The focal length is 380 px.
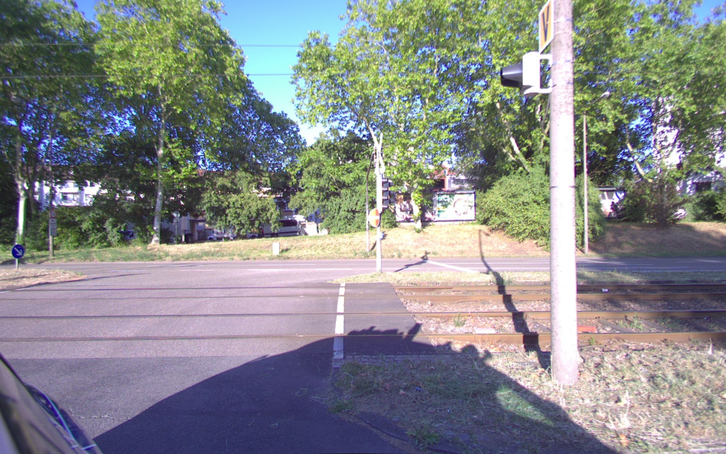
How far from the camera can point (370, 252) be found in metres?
24.8

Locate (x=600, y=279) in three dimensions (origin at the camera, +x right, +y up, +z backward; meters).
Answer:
(7.30, -1.55, -11.33)

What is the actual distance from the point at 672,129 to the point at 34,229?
183 feet

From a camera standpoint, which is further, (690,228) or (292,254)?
(690,228)

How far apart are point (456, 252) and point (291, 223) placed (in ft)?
75.2

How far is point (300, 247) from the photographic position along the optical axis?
27870mm

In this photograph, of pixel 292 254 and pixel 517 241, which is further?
pixel 517 241

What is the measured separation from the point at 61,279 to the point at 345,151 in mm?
25580

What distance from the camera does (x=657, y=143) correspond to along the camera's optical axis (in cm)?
3085

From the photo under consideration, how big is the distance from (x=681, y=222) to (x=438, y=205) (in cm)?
1881

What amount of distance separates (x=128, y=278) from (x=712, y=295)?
16974 millimetres

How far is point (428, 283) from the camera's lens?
11.0 metres

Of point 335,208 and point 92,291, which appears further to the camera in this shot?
point 335,208

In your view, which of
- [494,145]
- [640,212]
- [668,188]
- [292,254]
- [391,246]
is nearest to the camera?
[292,254]

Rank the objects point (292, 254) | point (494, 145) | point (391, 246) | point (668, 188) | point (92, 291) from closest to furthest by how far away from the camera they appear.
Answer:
point (92, 291)
point (292, 254)
point (391, 246)
point (668, 188)
point (494, 145)

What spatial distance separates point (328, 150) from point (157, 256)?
61.3 ft

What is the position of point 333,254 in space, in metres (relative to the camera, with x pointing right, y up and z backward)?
(-1.65, -1.90, -26.13)

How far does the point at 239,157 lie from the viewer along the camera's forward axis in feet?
115

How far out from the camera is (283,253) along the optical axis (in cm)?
2629

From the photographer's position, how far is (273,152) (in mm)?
37943

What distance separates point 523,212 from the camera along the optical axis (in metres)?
28.3

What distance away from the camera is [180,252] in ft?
90.6

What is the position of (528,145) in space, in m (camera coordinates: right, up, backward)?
(15.81, 7.17, -34.81)
